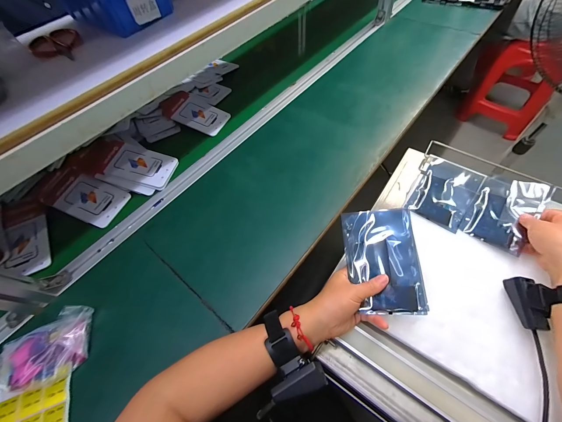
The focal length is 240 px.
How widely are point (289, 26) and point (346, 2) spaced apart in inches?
13.49

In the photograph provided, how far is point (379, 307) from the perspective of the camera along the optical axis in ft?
1.122

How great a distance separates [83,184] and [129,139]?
142 millimetres

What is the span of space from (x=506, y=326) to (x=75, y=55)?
0.794 m

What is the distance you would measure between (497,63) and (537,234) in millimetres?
1431

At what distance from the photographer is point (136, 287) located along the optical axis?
1.405 ft

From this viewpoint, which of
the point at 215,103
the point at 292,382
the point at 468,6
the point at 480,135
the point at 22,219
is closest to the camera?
the point at 292,382

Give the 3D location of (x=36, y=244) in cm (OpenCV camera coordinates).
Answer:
(-46.5, 6.3, 46.4)

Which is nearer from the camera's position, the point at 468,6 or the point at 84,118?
the point at 84,118

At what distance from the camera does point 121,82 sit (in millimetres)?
368

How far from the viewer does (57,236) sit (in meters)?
0.479

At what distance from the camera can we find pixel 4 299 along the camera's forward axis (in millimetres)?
366

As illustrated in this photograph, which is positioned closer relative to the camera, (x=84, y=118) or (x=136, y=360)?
(x=84, y=118)

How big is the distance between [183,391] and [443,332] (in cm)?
35.6

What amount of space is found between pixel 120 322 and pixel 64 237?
22.2cm

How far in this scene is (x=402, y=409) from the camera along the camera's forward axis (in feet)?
1.115

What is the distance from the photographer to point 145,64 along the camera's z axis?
39.0 cm

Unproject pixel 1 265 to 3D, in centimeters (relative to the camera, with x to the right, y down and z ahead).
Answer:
(-48.7, 9.4, 42.6)

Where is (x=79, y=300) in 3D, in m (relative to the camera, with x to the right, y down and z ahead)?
(-0.343, 0.153, 0.416)

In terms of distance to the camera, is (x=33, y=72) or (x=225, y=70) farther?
(x=225, y=70)

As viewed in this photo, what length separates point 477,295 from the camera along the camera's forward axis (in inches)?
14.91

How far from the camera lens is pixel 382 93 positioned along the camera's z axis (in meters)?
0.673

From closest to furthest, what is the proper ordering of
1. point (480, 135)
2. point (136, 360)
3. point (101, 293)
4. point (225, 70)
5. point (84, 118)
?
1. point (84, 118)
2. point (136, 360)
3. point (101, 293)
4. point (225, 70)
5. point (480, 135)
